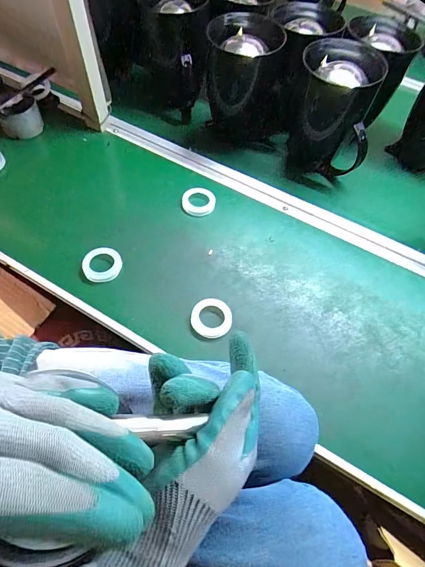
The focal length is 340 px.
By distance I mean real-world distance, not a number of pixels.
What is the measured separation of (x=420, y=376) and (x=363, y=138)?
397 mm

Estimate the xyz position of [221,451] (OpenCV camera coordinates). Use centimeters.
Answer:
(0.6, 10.9, 22.3)

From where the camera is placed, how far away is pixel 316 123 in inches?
24.49

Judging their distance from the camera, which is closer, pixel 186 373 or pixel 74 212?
pixel 186 373

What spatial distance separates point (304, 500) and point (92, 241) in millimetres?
552

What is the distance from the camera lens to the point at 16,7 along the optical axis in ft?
1.980

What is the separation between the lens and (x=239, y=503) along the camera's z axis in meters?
0.279

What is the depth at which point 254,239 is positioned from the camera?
1.888 ft

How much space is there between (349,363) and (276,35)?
57.8 centimetres

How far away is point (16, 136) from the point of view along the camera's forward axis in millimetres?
676

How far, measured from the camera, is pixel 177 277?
548 millimetres

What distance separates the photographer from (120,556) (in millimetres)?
206

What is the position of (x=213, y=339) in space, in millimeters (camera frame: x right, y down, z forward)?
(2, 78, 482)

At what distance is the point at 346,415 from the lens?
0.452 metres

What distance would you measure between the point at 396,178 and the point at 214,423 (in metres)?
0.665

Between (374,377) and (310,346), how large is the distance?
9.5 centimetres

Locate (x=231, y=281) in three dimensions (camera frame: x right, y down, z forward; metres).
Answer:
(0.029, -0.003, 0.535)

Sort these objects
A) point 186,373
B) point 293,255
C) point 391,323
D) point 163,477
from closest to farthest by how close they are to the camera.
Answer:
point 163,477, point 186,373, point 391,323, point 293,255

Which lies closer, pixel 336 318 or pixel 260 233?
pixel 336 318

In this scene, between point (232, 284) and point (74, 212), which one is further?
point (74, 212)

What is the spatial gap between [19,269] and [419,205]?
71.0 cm

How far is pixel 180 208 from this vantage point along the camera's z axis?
604 mm

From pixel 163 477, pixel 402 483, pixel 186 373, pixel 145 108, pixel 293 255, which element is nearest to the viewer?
pixel 163 477
